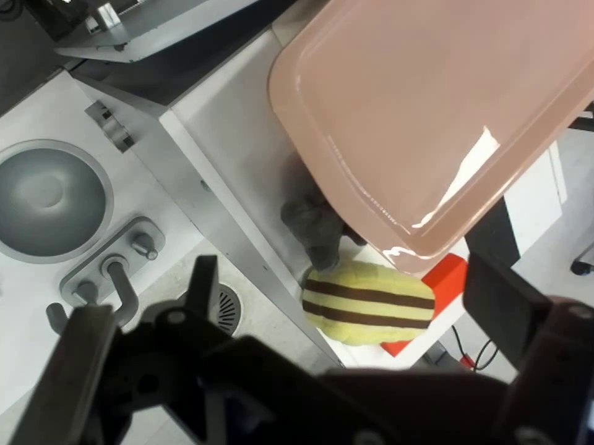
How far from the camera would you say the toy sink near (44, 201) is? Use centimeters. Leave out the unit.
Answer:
56.9
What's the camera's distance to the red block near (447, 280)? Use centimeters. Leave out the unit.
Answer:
36.7
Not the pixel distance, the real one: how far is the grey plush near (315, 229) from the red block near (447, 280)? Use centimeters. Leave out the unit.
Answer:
15.6
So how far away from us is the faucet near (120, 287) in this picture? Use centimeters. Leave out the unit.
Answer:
53.5
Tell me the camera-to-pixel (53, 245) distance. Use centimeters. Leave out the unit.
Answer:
57.3
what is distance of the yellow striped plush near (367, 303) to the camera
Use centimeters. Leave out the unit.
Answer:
26.9
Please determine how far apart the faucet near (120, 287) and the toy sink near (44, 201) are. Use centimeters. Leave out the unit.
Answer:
16.1
